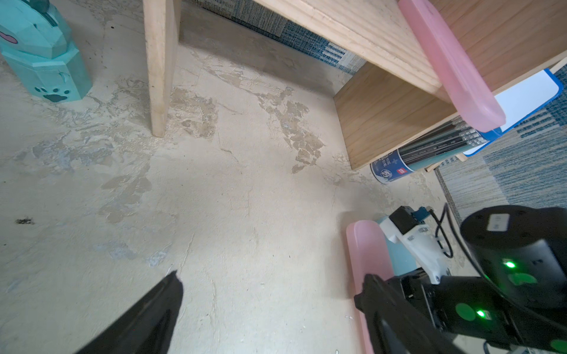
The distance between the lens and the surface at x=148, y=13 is 141mm.
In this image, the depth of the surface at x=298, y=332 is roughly 258mm.
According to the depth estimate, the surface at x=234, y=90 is 375mm from the camera.
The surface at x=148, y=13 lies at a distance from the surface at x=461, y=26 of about 403mm.
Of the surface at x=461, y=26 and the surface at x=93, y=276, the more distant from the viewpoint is the surface at x=461, y=26.
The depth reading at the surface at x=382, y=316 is 81mm.
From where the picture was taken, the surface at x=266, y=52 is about 466mm away.
